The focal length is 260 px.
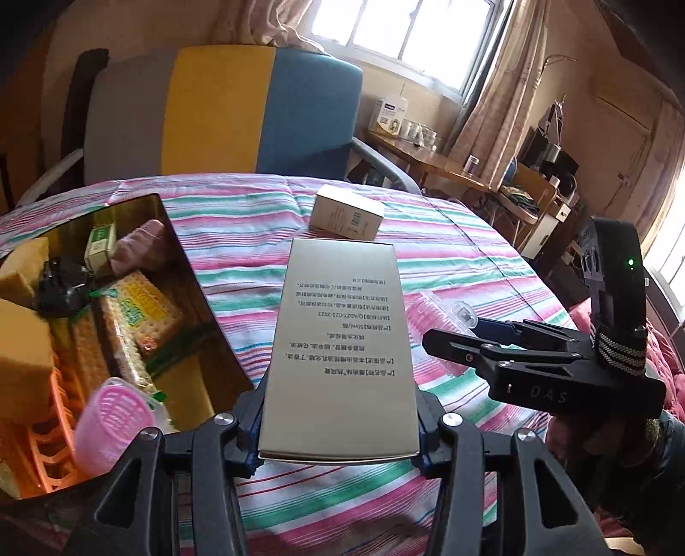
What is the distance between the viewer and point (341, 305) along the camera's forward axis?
0.336 ft

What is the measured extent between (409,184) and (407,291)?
1.714ft

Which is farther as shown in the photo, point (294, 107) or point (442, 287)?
point (294, 107)

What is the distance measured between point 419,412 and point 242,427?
62 mm

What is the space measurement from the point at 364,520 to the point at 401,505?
0.029 meters

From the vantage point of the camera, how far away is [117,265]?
17.8 centimetres

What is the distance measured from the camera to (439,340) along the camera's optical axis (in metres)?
0.171

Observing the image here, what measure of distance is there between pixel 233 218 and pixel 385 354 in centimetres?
30.9

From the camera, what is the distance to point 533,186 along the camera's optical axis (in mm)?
1496

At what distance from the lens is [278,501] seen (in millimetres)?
124

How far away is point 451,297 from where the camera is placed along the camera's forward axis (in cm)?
32.7

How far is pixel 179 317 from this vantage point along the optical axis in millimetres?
171

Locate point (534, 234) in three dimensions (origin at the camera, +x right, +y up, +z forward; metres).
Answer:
(1.591, 0.517, 1.629)

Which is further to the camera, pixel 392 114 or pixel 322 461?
pixel 392 114

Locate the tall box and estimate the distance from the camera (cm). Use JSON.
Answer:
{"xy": [338, 342], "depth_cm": 9.4}

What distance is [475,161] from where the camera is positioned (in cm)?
102.3

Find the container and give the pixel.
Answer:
(117, 424)

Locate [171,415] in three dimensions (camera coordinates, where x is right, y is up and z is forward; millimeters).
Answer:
(-114, -81, 143)

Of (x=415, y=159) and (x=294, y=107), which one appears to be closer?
(x=294, y=107)
